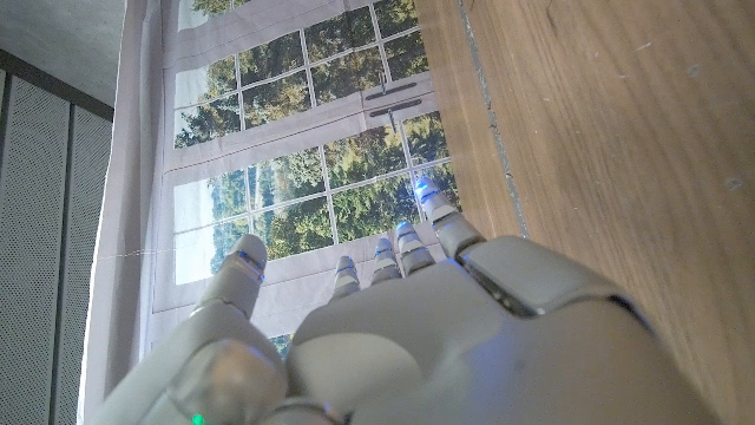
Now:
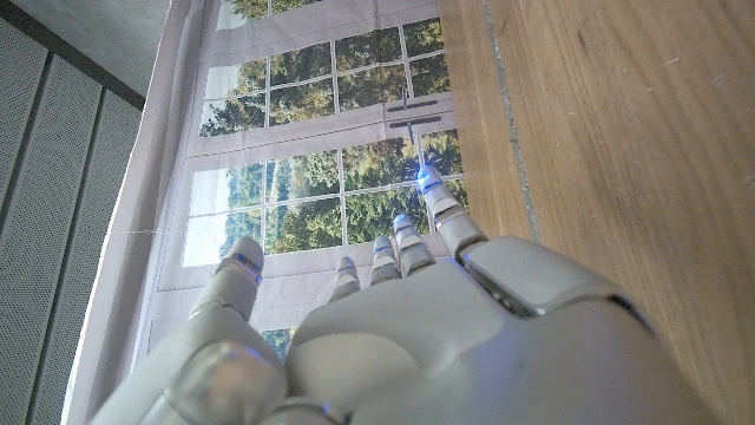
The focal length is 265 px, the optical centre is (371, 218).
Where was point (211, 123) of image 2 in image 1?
[185, 133]
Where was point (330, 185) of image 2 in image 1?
[315, 185]
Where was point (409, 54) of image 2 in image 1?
[383, 35]
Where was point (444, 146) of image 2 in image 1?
[427, 131]
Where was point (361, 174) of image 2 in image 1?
[345, 169]
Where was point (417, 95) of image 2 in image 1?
[395, 78]
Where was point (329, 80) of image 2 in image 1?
[302, 73]
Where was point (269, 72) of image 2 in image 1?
[239, 71]
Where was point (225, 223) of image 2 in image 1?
[213, 236]
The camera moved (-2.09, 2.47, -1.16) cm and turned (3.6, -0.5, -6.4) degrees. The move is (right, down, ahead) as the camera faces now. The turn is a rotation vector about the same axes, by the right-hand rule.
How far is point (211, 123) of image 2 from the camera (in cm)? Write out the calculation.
Match in image 1: (185, 133)
Lens distortion: small
Without the rotation = (185, 133) rotated by (-3.6, 0.5, 6.4) degrees = (202, 132)
Shift in x = 202 - 211 = -9 px, too small to triangulate
Estimated depth ≈ 73.4 cm
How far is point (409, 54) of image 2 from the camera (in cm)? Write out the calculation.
Match in image 1: (383, 35)
Lens distortion: small, but non-square pixels can throw off triangulation
Estimated depth ≈ 70.5 cm
